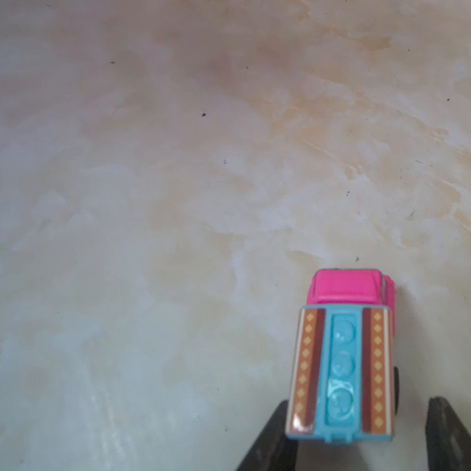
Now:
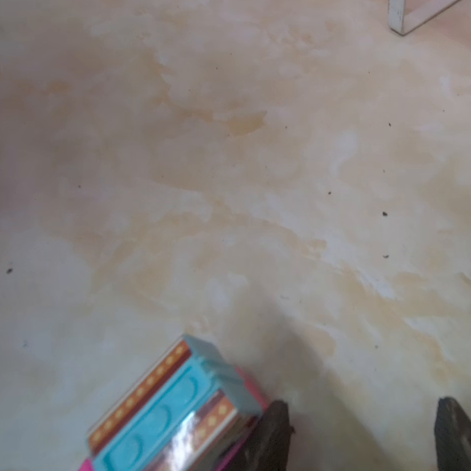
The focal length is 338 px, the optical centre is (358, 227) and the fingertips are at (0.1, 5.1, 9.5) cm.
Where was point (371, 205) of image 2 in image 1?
out of view
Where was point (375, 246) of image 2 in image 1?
out of view
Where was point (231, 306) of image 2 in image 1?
[378, 161]
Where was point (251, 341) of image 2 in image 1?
[396, 185]
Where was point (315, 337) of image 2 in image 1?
[445, 189]
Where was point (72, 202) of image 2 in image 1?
[243, 76]
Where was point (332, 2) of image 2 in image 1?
out of view
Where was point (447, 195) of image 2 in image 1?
out of view
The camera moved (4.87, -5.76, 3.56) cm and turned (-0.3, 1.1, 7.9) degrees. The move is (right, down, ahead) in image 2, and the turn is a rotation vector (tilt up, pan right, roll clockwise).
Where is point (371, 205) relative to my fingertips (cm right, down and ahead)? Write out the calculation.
Same point in image 1: out of view, so can't triangulate
Estimated depth ≈ 14.6 cm
Right of the camera = (x − centre x) × depth ÷ focal length = (371 − 358) × 14.6 ÷ 338 = 0.6 cm
Down from the camera = (y − centre y) × depth ÷ focal length = (205 − 227) × 14.6 ÷ 338 = -1.0 cm
From the fingertips = (right, down, depth) − fingertips = (0.6, -1.0, 14.6) − (0.1, 5.1, 9.5) = (0.5, -6.1, 5.1) cm
If I closed now, would that point be between the fingertips? no
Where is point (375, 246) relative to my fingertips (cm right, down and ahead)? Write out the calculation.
Same point in image 1: out of view, so can't triangulate
Estimated depth ≈ 13.6 cm
Right of the camera = (x − centre x) × depth ÷ focal length = (375 − 358) × 13.6 ÷ 338 = 0.7 cm
Down from the camera = (y − centre y) × depth ÷ focal length = (246 − 227) × 13.6 ÷ 338 = 0.8 cm
From the fingertips = (right, down, depth) − fingertips = (0.7, 0.8, 13.6) − (0.1, 5.1, 9.5) = (0.6, -4.3, 4.1) cm
If I closed now, would that point be between the fingertips? no
